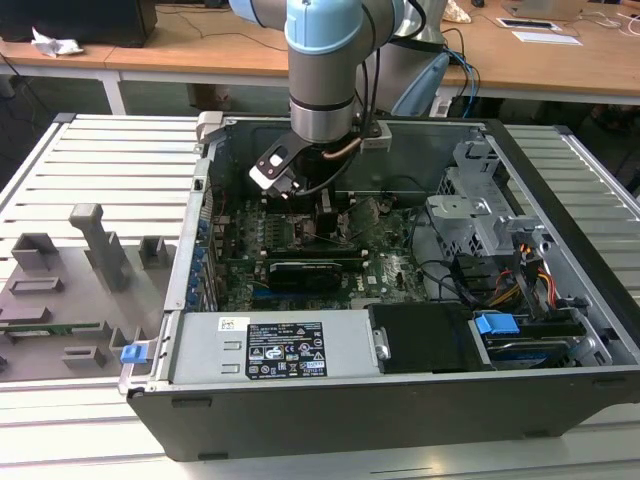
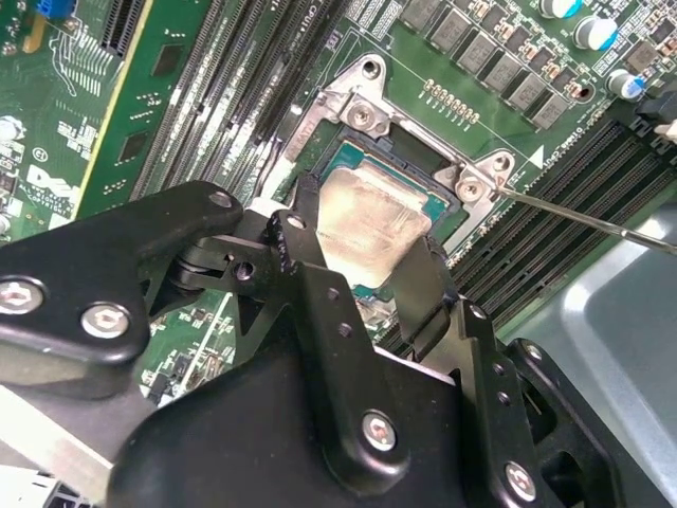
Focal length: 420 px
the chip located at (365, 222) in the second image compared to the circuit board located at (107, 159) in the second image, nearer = circuit board
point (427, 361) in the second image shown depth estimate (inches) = 4.4
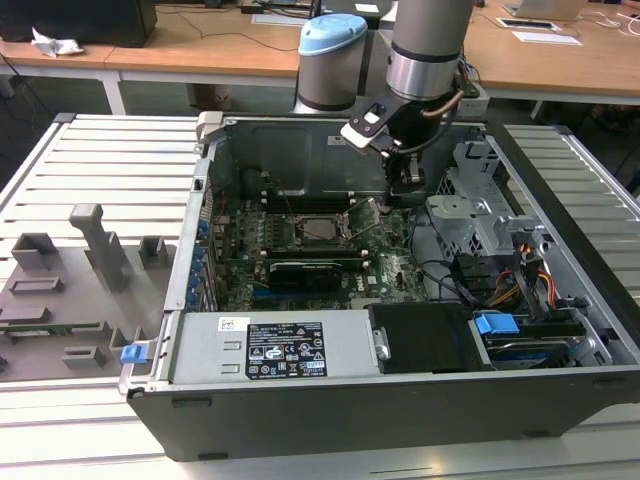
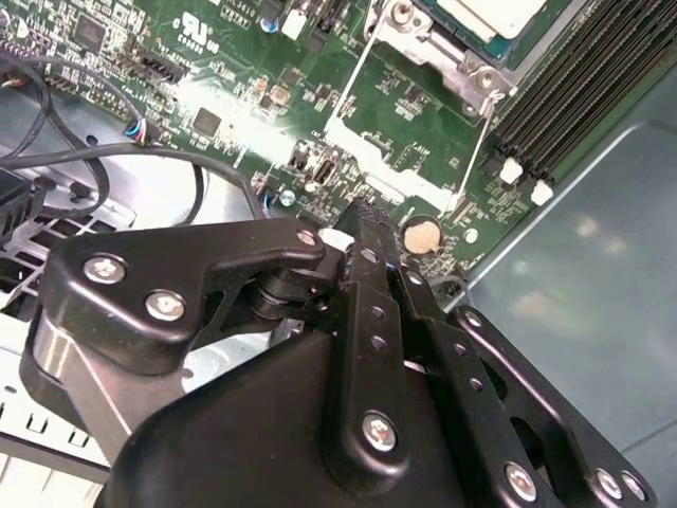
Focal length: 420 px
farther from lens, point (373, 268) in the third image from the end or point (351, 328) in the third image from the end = point (373, 268) in the third image from the end
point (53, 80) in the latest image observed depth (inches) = 7.4
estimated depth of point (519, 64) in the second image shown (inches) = 5.0
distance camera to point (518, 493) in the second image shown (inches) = 2.6
